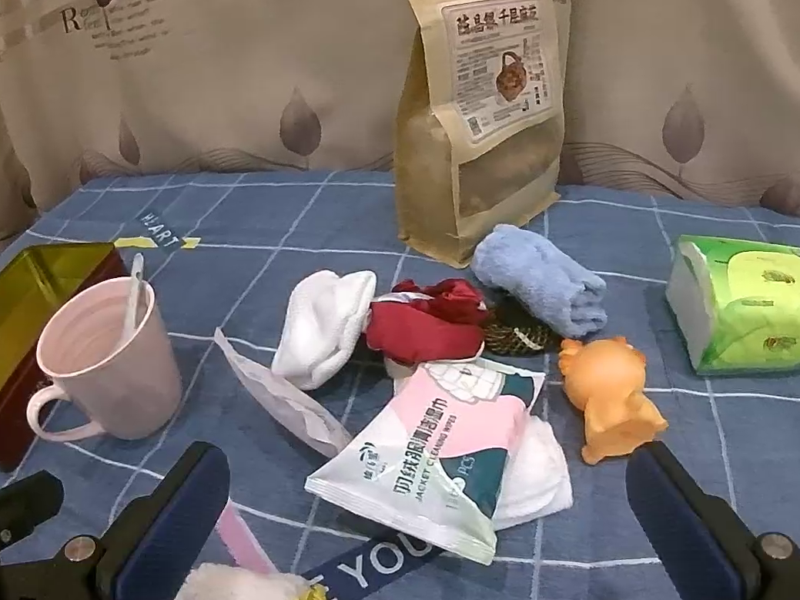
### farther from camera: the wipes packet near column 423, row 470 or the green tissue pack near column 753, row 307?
green tissue pack

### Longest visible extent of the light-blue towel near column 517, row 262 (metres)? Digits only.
0.112

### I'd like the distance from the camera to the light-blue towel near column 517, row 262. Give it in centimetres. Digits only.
33.8

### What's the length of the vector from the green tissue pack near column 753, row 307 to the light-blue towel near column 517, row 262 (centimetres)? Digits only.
17.4

